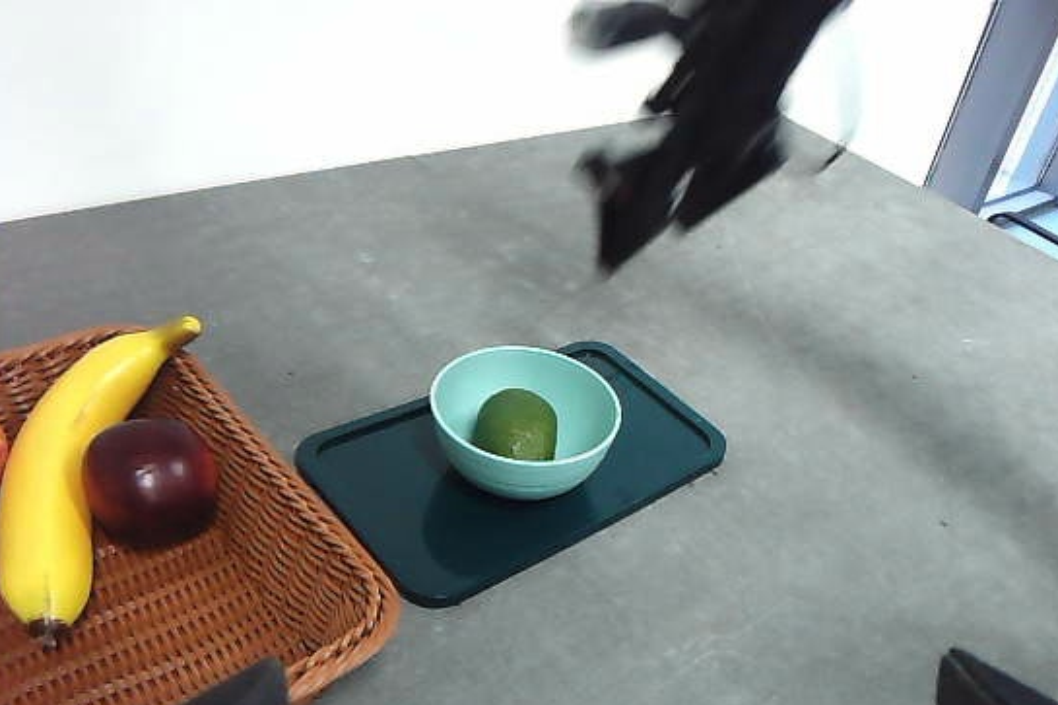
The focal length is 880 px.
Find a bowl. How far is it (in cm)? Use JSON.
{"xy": [577, 393], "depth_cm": 60.3}
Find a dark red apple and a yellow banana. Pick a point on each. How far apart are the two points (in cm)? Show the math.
Dark red apple: at (150, 470), depth ≈ 45.3 cm
Yellow banana: at (43, 533), depth ≈ 43.3 cm
Offset in the image plane ≈ 5.1 cm
Depth offset = 45.3 - 43.3 = 2.0 cm
Total distance = √(offset in the image plane² + depth offset²) = √(5.1² + 2.0²) = 5.5 cm
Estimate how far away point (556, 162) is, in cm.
98.1
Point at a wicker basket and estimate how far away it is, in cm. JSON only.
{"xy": [280, 583], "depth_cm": 46.8}
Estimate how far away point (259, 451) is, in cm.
47.9
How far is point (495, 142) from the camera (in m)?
1.00
